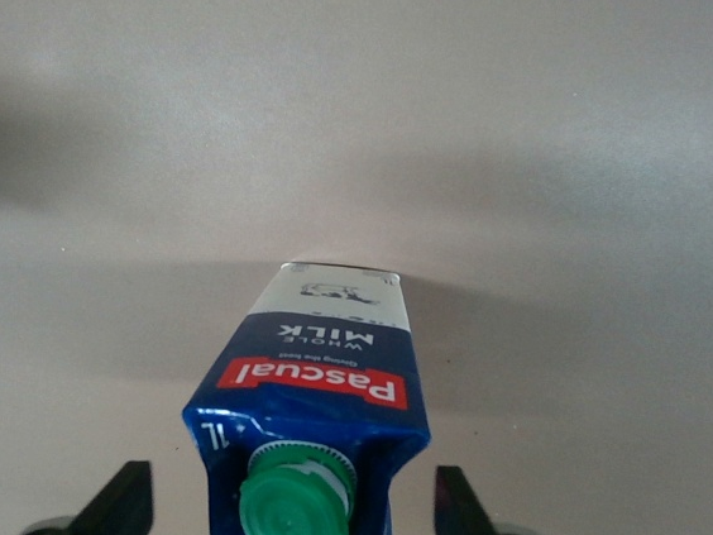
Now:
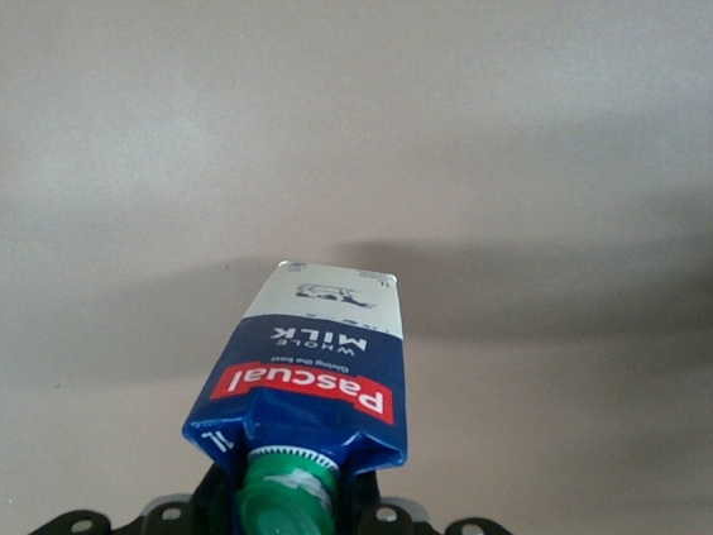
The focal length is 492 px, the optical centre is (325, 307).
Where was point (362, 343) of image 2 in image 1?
moved
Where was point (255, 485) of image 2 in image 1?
moved
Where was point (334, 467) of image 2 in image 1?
moved
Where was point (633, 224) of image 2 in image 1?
out of view
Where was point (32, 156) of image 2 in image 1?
[247, 171]
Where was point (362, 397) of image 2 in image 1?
moved
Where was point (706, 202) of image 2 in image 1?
out of view
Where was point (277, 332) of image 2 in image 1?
moved
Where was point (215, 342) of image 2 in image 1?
hidden
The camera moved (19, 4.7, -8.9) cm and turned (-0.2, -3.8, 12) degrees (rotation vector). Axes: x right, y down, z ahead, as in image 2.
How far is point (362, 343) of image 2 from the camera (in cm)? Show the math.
Match in image 1: it moved, so can't triangulate
Estimated depth ~ 18.0 cm
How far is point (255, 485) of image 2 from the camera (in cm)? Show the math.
Match in image 1: it moved, so can't triangulate
Estimated depth ~ 12.8 cm
